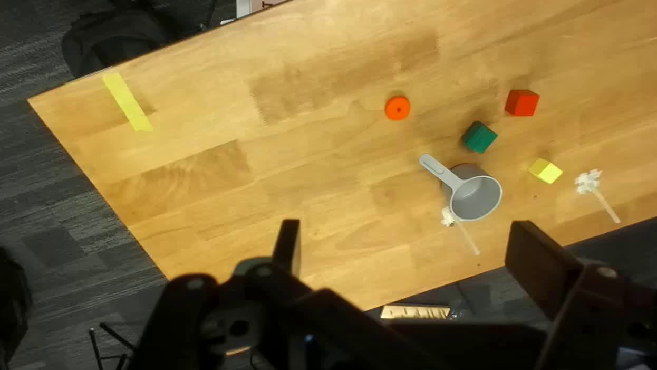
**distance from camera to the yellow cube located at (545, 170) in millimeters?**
649

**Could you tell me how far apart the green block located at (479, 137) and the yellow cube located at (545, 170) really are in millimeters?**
156

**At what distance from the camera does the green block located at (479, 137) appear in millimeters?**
589

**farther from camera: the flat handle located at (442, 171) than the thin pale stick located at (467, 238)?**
Nope

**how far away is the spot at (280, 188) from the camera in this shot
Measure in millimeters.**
635

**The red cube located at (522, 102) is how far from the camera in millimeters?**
575

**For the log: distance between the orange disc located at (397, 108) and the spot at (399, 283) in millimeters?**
372

